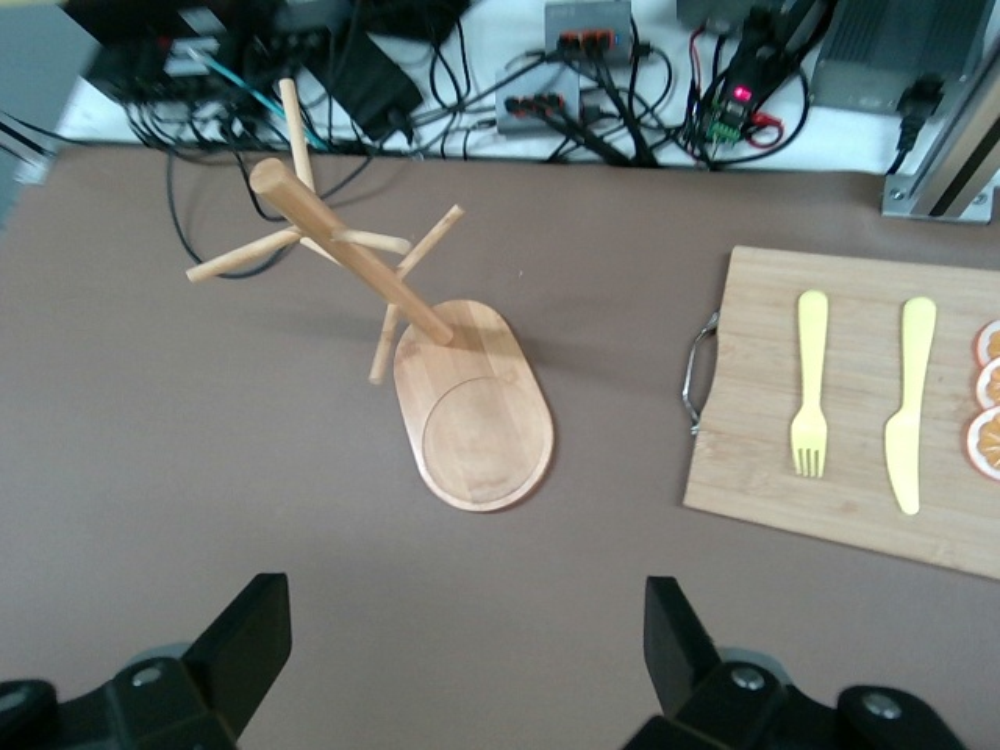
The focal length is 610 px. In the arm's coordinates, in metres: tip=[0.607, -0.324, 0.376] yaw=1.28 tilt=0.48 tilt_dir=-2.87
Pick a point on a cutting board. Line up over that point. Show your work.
Cutting board: pixel (741, 477)
Going straight down, the gripper lands at: (617, 586)
Gap right in the picture ≈ 0.109 m
Gap up in the picture ≈ 0.083 m
Picture right, in the arm's axes = (cos(yaw), sin(yaw)) = (cos(1.28), sin(1.28)) = (0.287, 0.958)
Picture up, in the arm's axes = (-sin(yaw), cos(yaw)) = (-0.958, 0.287)
Move = gap right × picture right + gap up × picture up = 0.109 × (0.287, 0.958) + 0.083 × (-0.958, 0.287) = (-0.048, 0.128) m
Goal = tip + move = (0.607, -0.324) + (-0.048, 0.128) = (0.559, -0.196) m
Distance to move = √((-0.048)² + 0.128²) = 0.137 m
Already lined up (within 0.02 m)? 0.137 ≥ 0.02, so no
